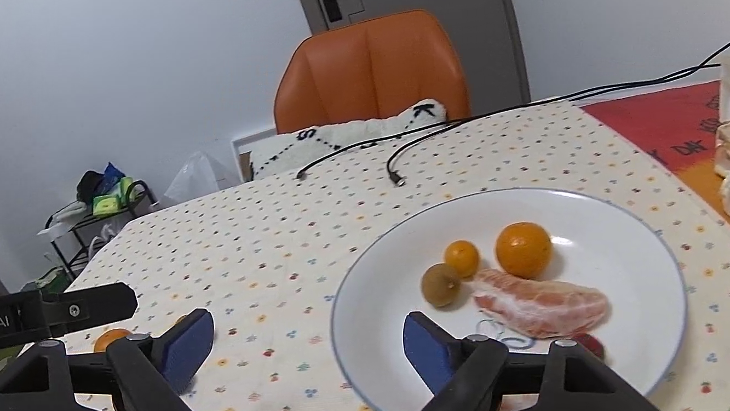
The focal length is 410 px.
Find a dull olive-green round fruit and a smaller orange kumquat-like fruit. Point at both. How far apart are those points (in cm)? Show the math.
Dull olive-green round fruit: at (442, 285), depth ≈ 24.1 cm
Smaller orange kumquat-like fruit: at (462, 255), depth ≈ 25.5 cm
Difference in the image plane ≈ 2.6 cm
Depth difference = 25.5 - 24.1 = 1.4 cm
Straight-line distance = √(difference in the image plane² + depth difference²) = √(2.6² + 1.4²) = 3.0 cm
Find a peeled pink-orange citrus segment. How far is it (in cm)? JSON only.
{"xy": [541, 306], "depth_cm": 19.3}
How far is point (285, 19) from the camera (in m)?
1.58
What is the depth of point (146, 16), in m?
1.58
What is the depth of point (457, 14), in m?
1.50
